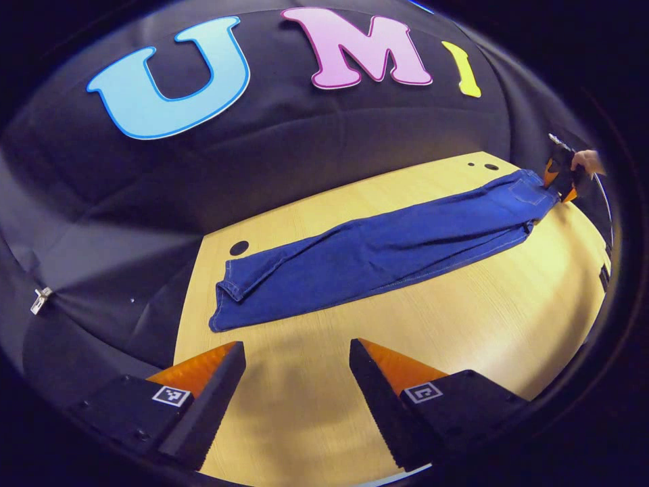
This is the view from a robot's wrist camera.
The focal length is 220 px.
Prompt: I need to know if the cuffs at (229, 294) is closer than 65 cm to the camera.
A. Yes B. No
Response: A

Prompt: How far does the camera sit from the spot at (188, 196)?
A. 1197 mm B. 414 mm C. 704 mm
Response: B

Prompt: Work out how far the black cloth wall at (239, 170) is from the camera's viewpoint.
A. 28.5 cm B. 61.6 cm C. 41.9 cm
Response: C

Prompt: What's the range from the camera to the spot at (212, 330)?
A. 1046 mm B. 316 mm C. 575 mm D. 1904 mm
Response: B

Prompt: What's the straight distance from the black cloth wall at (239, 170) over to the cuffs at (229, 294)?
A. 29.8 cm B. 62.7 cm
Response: A

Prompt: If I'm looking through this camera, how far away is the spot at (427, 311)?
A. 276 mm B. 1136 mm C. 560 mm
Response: A

